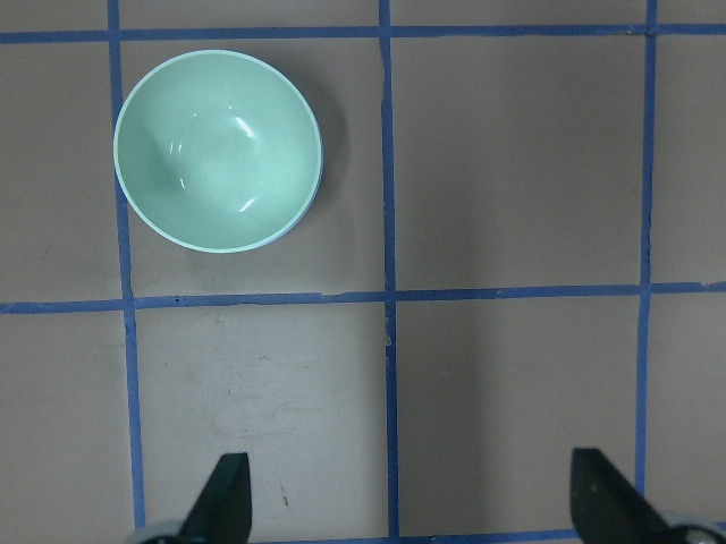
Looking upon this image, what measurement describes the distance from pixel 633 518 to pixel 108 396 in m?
0.49

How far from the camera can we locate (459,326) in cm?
49.6

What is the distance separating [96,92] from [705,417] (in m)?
0.65

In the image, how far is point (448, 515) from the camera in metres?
0.51

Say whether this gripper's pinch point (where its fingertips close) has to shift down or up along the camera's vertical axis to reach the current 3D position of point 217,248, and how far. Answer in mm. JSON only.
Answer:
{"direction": "up", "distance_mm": 78}

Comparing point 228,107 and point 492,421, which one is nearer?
point 228,107

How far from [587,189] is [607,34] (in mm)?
142

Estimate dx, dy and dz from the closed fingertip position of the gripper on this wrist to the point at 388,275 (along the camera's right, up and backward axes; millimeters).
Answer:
(9, 56, -330)

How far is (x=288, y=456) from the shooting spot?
0.50 metres

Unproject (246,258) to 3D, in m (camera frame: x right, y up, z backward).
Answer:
(-0.110, 0.014, -0.485)

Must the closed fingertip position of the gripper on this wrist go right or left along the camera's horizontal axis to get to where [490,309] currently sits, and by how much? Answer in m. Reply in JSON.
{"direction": "right", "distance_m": 0.105}

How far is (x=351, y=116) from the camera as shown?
1.568 ft

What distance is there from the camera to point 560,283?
495 mm

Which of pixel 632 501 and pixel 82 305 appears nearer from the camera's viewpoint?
pixel 632 501

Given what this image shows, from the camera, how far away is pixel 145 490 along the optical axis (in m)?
0.50

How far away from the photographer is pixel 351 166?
1.579ft

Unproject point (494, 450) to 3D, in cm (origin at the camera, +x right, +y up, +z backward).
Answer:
(12.3, -17.0, -50.6)

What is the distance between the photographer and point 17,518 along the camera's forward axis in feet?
1.63

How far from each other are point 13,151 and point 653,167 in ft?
1.92

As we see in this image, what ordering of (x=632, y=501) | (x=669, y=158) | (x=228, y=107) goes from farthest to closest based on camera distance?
(x=669, y=158)
(x=228, y=107)
(x=632, y=501)

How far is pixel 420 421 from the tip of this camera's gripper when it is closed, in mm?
353

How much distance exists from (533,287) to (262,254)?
25.5 cm

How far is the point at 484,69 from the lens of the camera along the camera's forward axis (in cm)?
47.8

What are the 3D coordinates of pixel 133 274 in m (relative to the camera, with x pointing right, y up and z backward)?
(-0.214, -0.001, -0.483)

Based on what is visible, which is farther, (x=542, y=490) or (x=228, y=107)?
(x=542, y=490)

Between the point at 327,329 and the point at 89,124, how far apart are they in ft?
0.93

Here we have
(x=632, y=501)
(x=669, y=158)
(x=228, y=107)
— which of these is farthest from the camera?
(x=669, y=158)
